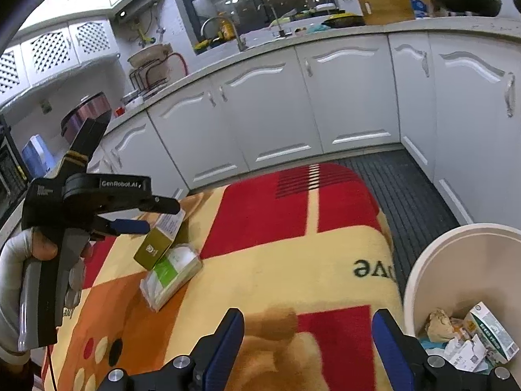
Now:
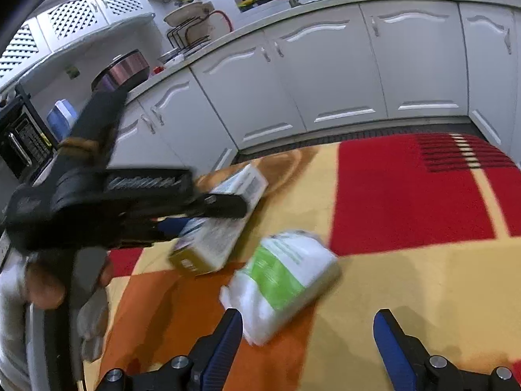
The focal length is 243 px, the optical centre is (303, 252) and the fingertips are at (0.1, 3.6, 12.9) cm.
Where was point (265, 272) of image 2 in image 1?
[161, 267]
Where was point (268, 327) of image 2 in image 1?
[158, 298]
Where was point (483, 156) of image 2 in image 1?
[324, 178]
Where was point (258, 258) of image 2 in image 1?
[159, 260]
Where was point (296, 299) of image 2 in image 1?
[174, 281]
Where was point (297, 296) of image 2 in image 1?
[174, 279]
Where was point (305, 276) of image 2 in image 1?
[179, 267]
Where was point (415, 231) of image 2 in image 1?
[252, 237]
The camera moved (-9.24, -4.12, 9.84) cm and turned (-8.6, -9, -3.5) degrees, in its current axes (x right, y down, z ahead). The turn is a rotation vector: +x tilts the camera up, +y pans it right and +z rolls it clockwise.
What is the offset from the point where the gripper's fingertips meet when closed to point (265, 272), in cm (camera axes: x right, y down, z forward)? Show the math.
Same point in image 1: (161, 267)
Lens distortion: too large to triangulate
Depth by eye: about 15.3 cm
Right of the camera = (x - centre x) * depth / focal length = (265 - 303) * 15.3 / 243 = -2.4 cm
Down from the camera = (y - centre y) * depth / focal length = (272 - 252) * 15.3 / 243 = 1.3 cm
Offset = (right, down, depth) - fingertips = (-2.4, 1.3, 15.3) - (0.1, 3.6, 12.9) = (-2.5, -2.3, 2.4) cm
Between the fingers? no
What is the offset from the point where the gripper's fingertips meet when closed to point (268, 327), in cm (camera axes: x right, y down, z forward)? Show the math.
Same point in image 1: (158, 298)
Lens distortion: significant, but it mostly cancels in the depth
With the camera's turn undone = (158, 298) rotated by (8.6, 9, 3.5) degrees = (206, 252)
Disparity in y = 252 - 327 = -75 px
Pixels from centre = 252 - 252 = 0 px
Depth = (focal length * move down - pixels from centre * move ahead) / disparity = (243 * (-4.12) - 0 * 9.84) / (-75) = (-1001.16 - 0) / (-75) = -1001.16 / (-75) = 13.3 cm
Right of the camera: about -2.0 cm
Down from the camera: about 4.3 cm
Offset = (right, down, depth) - fingertips = (-2.0, 4.3, 13.3) - (0.1, 3.6, 12.9) = (-2.1, 0.7, 0.4) cm
Between the fingers? maybe
